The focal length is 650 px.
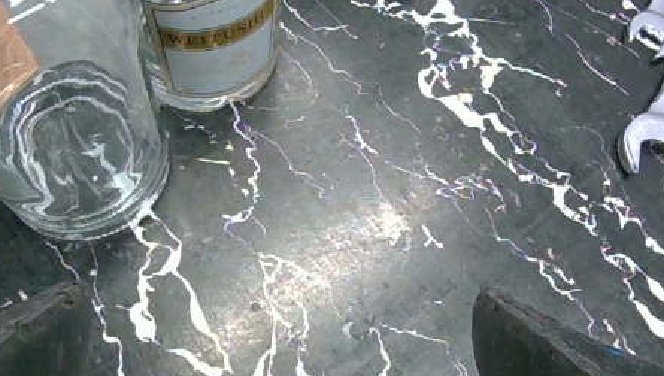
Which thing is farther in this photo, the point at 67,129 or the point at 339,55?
the point at 339,55

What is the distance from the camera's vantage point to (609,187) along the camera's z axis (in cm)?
38.4

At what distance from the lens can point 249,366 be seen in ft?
1.058

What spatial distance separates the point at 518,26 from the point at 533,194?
115mm

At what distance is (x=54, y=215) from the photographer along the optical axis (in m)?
0.301

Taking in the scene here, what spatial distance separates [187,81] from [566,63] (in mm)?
235

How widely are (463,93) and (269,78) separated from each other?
11.7 centimetres

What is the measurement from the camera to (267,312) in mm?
334

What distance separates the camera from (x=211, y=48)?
0.312 meters

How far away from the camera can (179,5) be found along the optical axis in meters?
0.278

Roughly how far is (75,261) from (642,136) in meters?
0.330

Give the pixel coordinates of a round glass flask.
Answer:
(35, 94)

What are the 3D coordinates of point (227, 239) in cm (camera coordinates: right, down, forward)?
(-5.7, 2.8, 34.6)

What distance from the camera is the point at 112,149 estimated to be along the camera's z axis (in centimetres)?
27.7

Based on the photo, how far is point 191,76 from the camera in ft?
1.091

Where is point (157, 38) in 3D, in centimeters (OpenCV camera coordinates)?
(-8.3, -7.1, 30.3)

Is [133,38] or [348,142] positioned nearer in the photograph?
[133,38]
